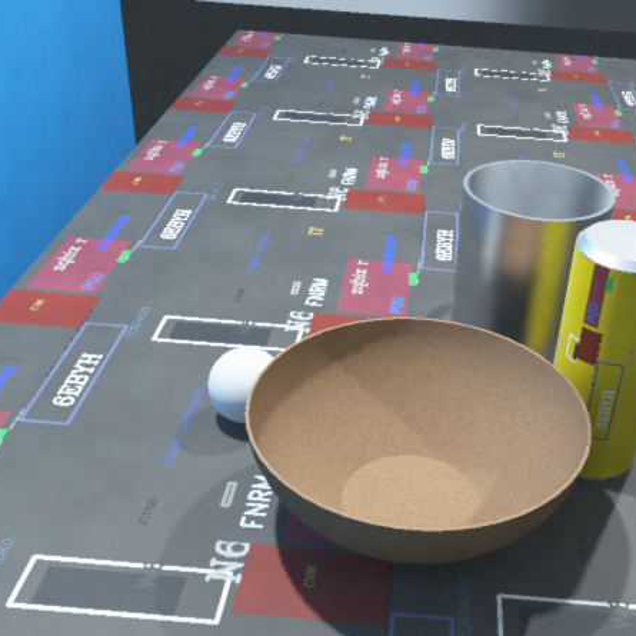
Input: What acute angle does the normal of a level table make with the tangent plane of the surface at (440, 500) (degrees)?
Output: 90
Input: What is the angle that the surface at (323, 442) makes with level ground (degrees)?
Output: 41
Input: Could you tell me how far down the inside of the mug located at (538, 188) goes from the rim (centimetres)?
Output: 11
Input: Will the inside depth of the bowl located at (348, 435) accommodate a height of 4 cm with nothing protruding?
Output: Yes.
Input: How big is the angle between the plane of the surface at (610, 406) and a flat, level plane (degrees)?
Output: 90
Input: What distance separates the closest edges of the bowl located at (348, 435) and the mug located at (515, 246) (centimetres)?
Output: 4
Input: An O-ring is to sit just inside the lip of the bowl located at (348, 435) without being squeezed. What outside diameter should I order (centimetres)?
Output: 16
